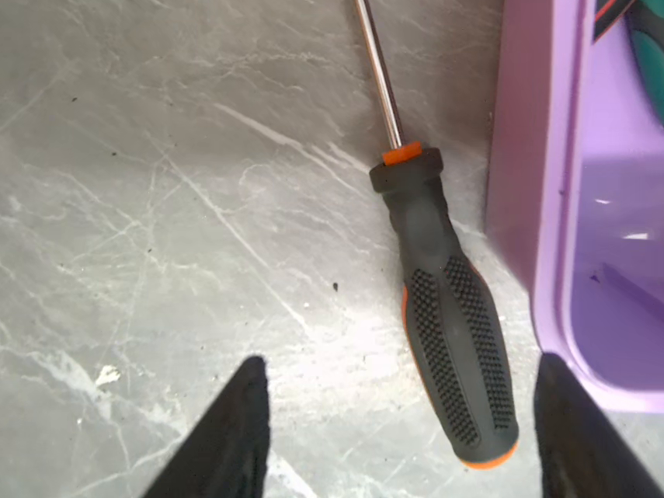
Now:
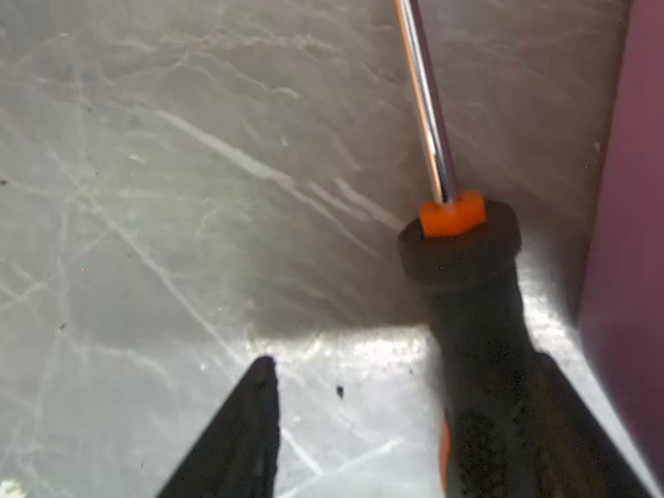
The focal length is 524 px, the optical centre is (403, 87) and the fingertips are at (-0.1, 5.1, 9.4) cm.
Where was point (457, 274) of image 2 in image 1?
[401, 181]
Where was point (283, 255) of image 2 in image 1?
[295, 194]
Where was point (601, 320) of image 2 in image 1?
[500, 229]
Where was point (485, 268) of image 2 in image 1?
[419, 176]
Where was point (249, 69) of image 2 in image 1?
[273, 75]
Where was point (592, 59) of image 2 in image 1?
[483, 61]
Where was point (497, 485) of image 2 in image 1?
[434, 306]
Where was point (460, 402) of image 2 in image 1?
[411, 269]
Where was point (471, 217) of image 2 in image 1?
[411, 151]
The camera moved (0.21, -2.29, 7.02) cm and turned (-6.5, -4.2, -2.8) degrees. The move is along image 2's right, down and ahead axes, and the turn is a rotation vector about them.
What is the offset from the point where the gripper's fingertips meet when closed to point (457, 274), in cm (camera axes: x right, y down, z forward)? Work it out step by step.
Match in image 1: (401, 181)
Lens distortion: small
With the camera's turn undone = (401, 181) rotated by (6.5, 4.2, 2.8) degrees = (436, 121)
Disparity in y = 121 - 274 = -153 px
Pixels from centre = 121 - 87 = 34 px
Depth = (focal length * move down - pixels from centre * move ahead) / disparity = (524 * (-2.29) - 34 * 7.02) / (-153) = (-1199.96 - 238.68) / (-153) = -1438.64 / (-153) = 9.4 cm
Right of the camera ~ 1.0 cm
Down from the camera ~ 3.1 cm
Offset = (right, down, depth) - fingertips = (1.0, 3.1, 9.4) - (-0.1, 5.1, 9.4) = (1.1, -2.0, 0.0) cm
Between the fingers? maybe
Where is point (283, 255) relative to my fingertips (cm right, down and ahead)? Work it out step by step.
Match in image 1: (295, 194)
Lens distortion: small
With the camera's turn undone = (295, 194) rotated by (6.5, 4.2, 2.8) degrees = (332, 128)
Disparity in y = 128 - 255 = -127 px
Pixels from centre = 128 - 87 = 41 px
Depth = (focal length * move down - pixels from centre * move ahead) / disparity = (524 * (-2.29) - 41 * 7.02) / (-127) = (-1199.96 - 287.82) / (-127) = -1487.78 / (-127) = 11.7 cm
Right of the camera ~ -2.7 cm
Down from the camera ~ 3.5 cm
Offset = (right, down, depth) - fingertips = (-2.7, 3.5, 11.7) - (-0.1, 5.1, 9.4) = (-2.6, -1.6, 2.3) cm
Between the fingers? no
